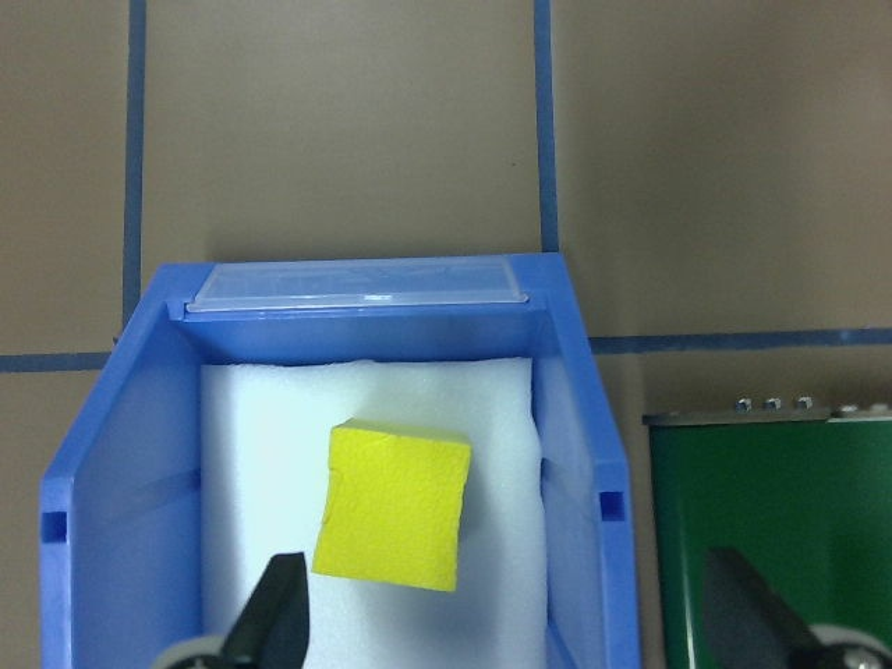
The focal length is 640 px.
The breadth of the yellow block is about 5.5 cm.
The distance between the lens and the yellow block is 26.5 cm.
